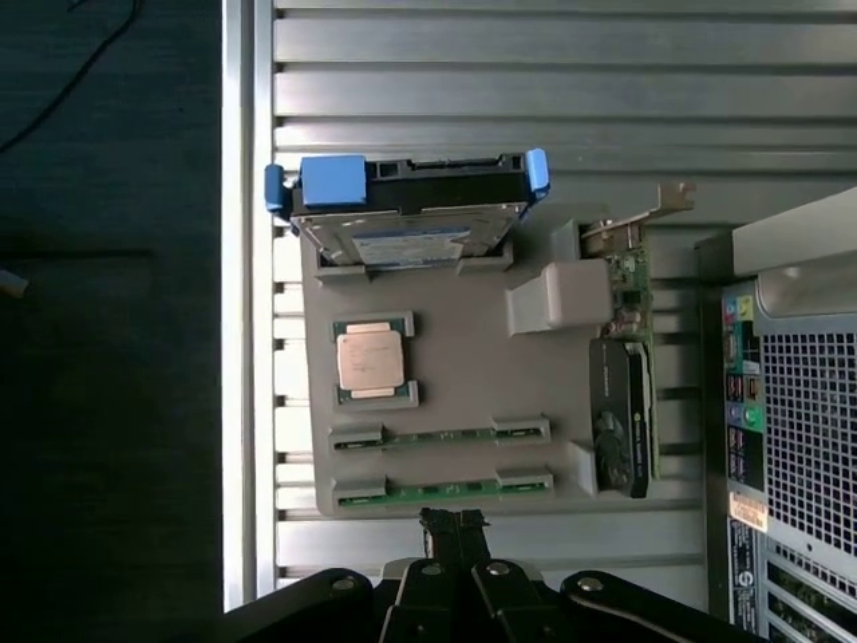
When the silver hard drive is the comparison point, does the grey holder at pixel x=409, y=394 sit farther from the camera or closer to it? Return JSON.
Answer: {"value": "farther"}
Which way along the image's horizontal axis does the silver hard drive need to go to meet the upright graphics card? Reply with left or right. Return JSON.
Answer: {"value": "right"}
Depth from the camera, the silver hard drive as reference: is the square processor closer or farther? Return JSON.
Answer: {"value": "farther"}
Compared with the square processor, is the upright graphics card further right or left in the photo? Return JSON.
Answer: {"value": "right"}
quick one: does the grey holder at pixel x=409, y=394 move right or left to get to the upright graphics card? Return JSON.
Answer: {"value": "right"}
